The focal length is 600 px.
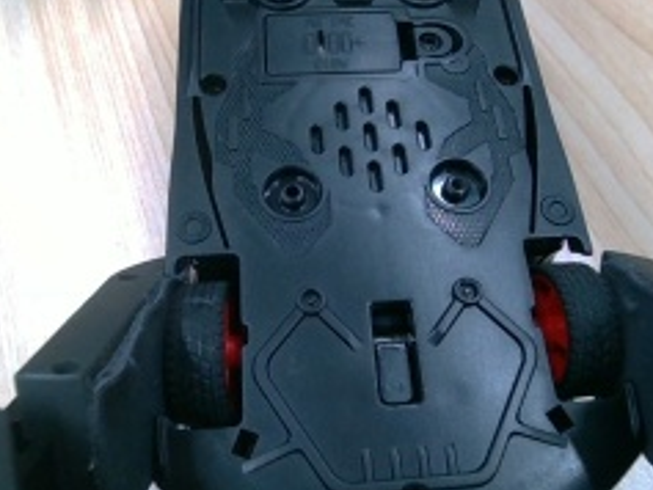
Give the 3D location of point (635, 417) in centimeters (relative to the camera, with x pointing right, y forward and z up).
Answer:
(4.1, 7.9, -2.3)

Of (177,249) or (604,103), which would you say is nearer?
(177,249)

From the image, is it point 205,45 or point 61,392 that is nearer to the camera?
point 61,392

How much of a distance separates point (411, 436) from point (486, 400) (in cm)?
1.1

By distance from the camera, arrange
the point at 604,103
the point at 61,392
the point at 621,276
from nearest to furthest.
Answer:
the point at 61,392 → the point at 621,276 → the point at 604,103

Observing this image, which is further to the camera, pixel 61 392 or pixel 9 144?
pixel 9 144

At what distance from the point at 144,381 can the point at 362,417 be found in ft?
0.090

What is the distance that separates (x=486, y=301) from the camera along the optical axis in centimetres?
8.3

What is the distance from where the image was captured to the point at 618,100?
145mm

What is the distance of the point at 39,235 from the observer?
0.137 meters

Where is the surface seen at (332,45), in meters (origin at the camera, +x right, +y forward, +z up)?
(0.001, 0.101, 0.034)

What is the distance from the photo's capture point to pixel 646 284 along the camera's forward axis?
78 millimetres

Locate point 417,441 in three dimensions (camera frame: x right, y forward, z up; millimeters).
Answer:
(11, 75, -25)

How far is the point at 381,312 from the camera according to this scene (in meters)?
0.084

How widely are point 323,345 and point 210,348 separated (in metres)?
0.015

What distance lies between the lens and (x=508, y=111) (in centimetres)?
9.6

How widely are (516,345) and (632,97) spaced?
95 millimetres

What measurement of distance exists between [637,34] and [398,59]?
0.091 meters

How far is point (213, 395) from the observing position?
0.259ft

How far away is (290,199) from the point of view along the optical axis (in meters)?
0.089

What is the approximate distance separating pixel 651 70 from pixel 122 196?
0.134 m

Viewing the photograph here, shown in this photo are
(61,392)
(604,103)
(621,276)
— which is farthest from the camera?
(604,103)

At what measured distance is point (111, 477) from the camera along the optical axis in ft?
0.211
